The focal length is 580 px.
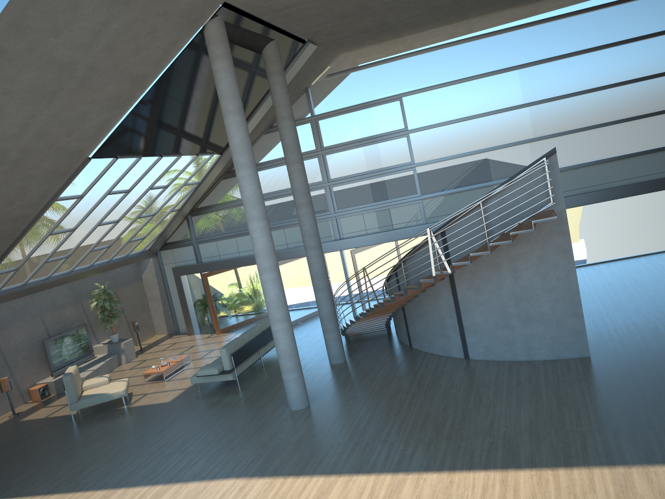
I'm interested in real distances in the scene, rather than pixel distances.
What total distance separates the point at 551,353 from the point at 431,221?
607 centimetres

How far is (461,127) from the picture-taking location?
589 inches

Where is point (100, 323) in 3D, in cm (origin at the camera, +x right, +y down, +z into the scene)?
(-682, 219, 1697)

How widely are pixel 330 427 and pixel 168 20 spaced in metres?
6.88

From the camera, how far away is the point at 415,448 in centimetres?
800

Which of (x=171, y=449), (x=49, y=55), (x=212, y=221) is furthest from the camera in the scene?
(x=212, y=221)

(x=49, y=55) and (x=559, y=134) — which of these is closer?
(x=49, y=55)

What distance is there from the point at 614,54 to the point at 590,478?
11.4 metres

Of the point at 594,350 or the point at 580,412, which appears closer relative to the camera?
the point at 580,412

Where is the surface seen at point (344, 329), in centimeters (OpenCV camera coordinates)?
(27, 178, 1275)

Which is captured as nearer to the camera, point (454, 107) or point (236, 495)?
point (236, 495)

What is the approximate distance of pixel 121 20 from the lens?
813 cm

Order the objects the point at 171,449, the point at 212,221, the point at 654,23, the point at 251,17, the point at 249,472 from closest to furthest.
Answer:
the point at 249,472
the point at 171,449
the point at 251,17
the point at 654,23
the point at 212,221

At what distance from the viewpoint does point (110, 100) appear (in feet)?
31.7

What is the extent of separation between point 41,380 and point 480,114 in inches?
530

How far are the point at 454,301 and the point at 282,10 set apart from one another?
6.31 m

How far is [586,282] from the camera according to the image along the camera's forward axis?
14.8m

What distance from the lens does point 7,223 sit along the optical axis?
35.6ft

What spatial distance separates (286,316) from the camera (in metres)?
10.2

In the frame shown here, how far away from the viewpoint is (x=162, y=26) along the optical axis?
891cm

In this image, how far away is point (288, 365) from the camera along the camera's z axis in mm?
10256

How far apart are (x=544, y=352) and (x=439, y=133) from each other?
275 inches

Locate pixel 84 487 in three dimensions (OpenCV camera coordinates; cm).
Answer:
(-389, 373, 901)
